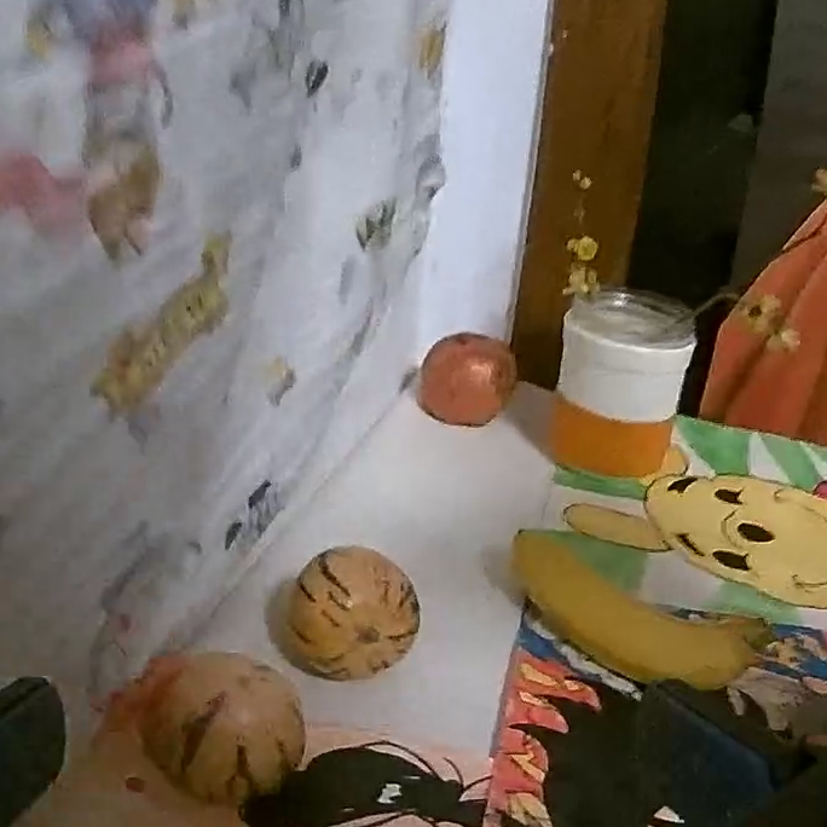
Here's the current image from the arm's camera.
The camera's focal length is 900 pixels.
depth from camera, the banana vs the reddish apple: closer
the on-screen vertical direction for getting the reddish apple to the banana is down
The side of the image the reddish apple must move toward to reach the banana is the right.
